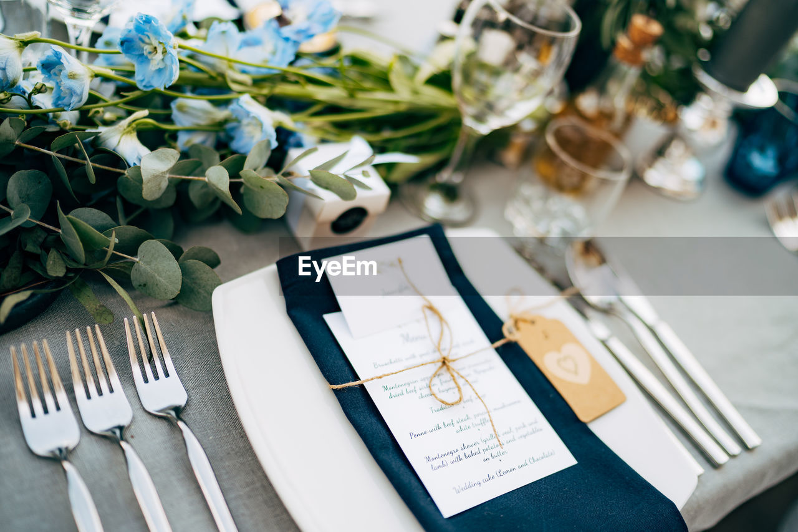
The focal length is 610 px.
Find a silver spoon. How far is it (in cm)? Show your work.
Location: (610, 303)
Edge pixels: (570, 247), (735, 454)
Size in the image = √((735 - 570)² + (454 - 247)²) = 265 px
True size ≈ 19.6 cm
Depth = focal length · true size / size in the image = 610 · 19.6 / 265 = 45.1 cm
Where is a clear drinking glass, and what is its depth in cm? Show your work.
Location: (570, 182)
Edge pixels: (527, 235), (610, 134)
Size in the image = √((610 - 527)² + (235 - 134)²) = 131 px
True size ≈ 10.6 cm
Depth = focal length · true size / size in the image = 610 · 10.6 / 131 = 49.4 cm
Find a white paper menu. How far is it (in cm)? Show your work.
Location: (432, 421)
Edge pixels: (355, 254), (515, 486)
Size in the image = √((515 - 355)² + (486 - 254)²) = 282 px
True size ≈ 15.0 cm
Depth = focal length · true size / size in the image = 610 · 15.0 / 282 = 32.4 cm
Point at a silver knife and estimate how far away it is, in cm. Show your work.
Location: (651, 386)
Edge pixels: (570, 298), (724, 463)
Size in the image = √((724 - 570)² + (463 - 298)²) = 226 px
True size ≈ 14.7 cm
Depth = focal length · true size / size in the image = 610 · 14.7 / 226 = 39.7 cm
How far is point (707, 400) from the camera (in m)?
0.415
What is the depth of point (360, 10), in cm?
55.8
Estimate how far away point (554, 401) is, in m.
0.352
